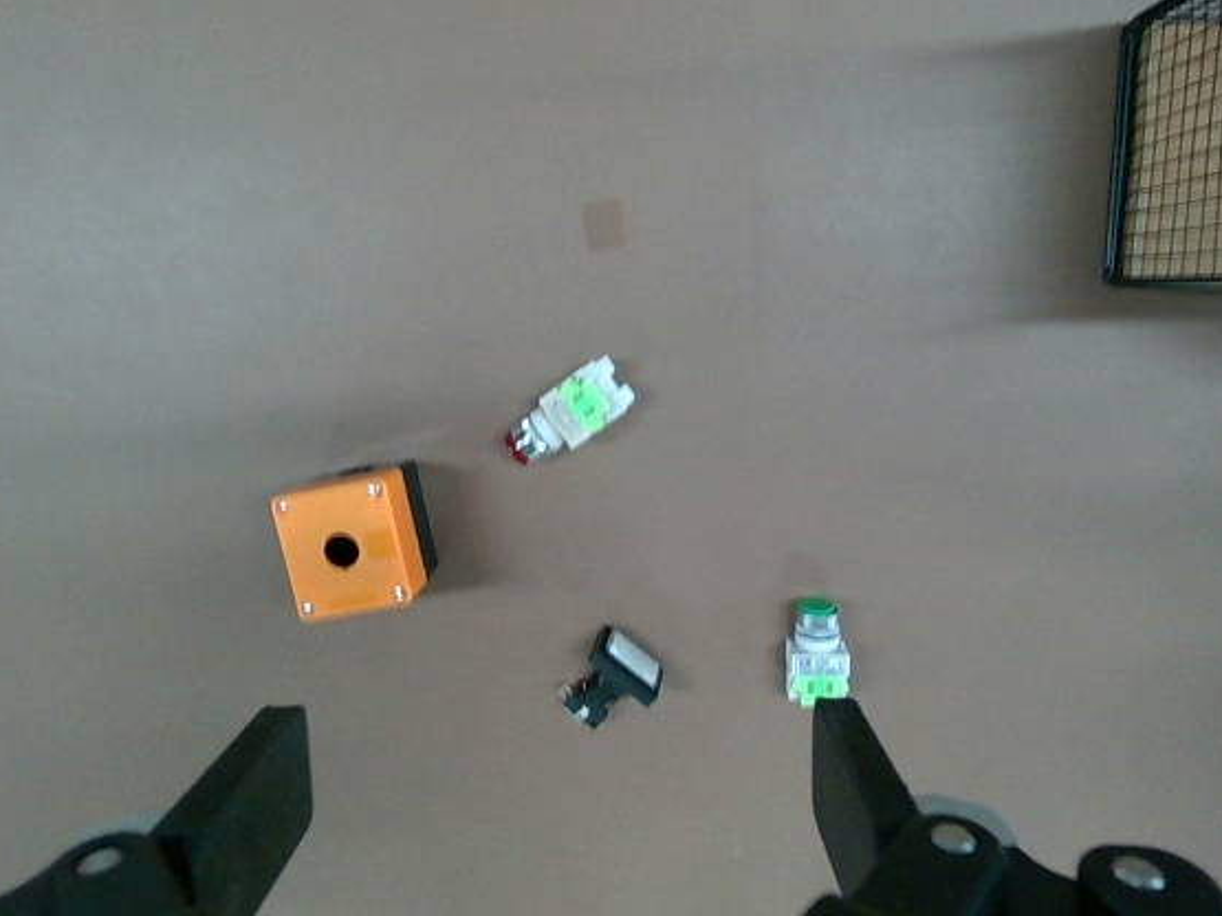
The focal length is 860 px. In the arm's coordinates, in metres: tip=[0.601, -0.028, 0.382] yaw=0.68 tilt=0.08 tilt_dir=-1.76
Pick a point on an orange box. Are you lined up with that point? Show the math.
Orange box: pixel (353, 529)
Going straight down, the gripper lands at: (640, 410)
Offset right in the picture ≈ -0.167 m
Offset up in the picture ≈ -0.058 m
Picture right, in the arm's axes = (cos(yaw), sin(yaw)) = (cos(0.68), sin(0.68)) = (0.778, 0.629)
Picture up, in the arm's axes = (-sin(yaw), cos(yaw)) = (-0.629, 0.778)
Move = offset right × picture right + offset up × picture up = -0.167 × (0.778, 0.629) + (-0.058) × (-0.629, 0.778) = (-0.093, -0.150) m
New position = tip + move = (0.601, -0.028) + (-0.093, -0.150) = (0.508, -0.178) m
Distance to move = √((-0.093)² + (-0.150)²) = 0.176 m
Lined up (within 0.02 m)? 0.176 ≥ 0.02, so no
